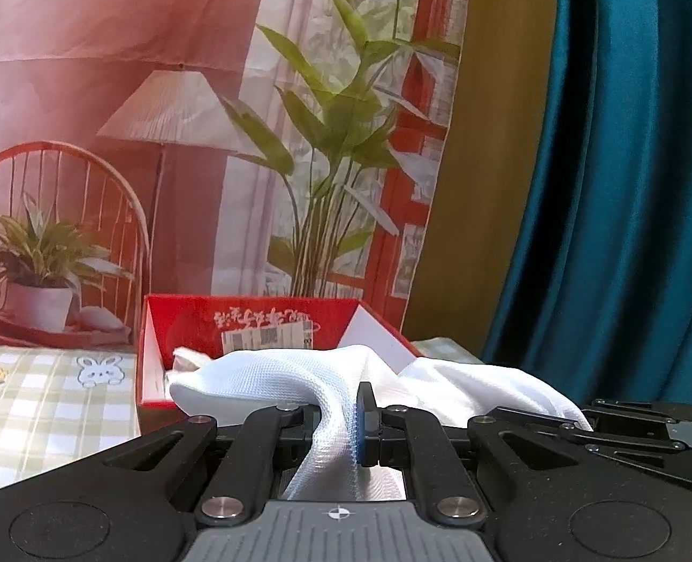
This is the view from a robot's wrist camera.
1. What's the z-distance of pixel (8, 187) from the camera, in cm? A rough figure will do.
about 50 cm
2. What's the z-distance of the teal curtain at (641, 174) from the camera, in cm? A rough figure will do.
about 50 cm
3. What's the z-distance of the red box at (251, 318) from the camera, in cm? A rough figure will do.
about 54 cm
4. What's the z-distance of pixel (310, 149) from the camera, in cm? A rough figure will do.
about 67 cm
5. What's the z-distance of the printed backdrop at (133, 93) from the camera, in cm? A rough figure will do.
about 53 cm
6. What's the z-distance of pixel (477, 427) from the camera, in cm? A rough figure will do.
about 9 cm
